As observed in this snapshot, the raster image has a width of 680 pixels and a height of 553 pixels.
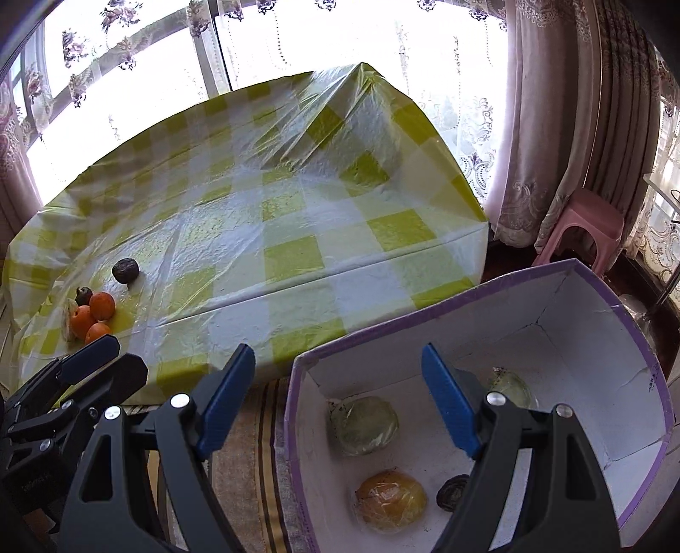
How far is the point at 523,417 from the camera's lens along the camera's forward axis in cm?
6.1

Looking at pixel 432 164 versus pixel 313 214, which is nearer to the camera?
pixel 432 164

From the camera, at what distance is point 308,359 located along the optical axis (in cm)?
17.3

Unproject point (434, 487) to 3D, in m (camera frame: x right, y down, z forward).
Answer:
(0.089, 0.193, 0.176)

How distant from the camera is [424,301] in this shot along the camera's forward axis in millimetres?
196

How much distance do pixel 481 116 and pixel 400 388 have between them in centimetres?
94.6

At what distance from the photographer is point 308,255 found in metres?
0.251

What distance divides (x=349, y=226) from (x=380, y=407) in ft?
0.600

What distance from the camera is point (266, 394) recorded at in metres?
0.207

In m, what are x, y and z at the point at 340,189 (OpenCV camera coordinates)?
(0.002, -0.121, 0.332)

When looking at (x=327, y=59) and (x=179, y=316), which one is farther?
(x=327, y=59)

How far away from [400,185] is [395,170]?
0.068ft

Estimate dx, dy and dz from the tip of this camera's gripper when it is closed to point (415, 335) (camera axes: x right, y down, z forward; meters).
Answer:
(0.060, 0.007, 0.071)

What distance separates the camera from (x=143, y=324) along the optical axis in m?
0.221

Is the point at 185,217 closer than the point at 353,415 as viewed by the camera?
No

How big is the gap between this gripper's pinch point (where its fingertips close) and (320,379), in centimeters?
8.7

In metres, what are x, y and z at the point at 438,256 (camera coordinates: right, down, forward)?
(0.090, -0.022, 0.225)

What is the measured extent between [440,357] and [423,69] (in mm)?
852

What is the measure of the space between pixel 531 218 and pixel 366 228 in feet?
3.196

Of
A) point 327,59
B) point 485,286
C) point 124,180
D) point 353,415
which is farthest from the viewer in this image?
point 327,59

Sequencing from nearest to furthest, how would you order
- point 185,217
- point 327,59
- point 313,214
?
point 313,214 → point 185,217 → point 327,59

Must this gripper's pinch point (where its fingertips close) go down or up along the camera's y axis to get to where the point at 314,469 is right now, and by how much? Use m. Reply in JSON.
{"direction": "down", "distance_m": 0.098}

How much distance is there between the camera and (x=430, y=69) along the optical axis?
57.5 centimetres

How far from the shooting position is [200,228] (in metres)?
0.326

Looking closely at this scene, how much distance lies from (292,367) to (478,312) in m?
0.165

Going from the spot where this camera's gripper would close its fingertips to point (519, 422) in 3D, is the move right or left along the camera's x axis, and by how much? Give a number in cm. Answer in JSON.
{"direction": "right", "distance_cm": 5.3}

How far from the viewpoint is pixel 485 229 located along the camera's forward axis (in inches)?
9.22
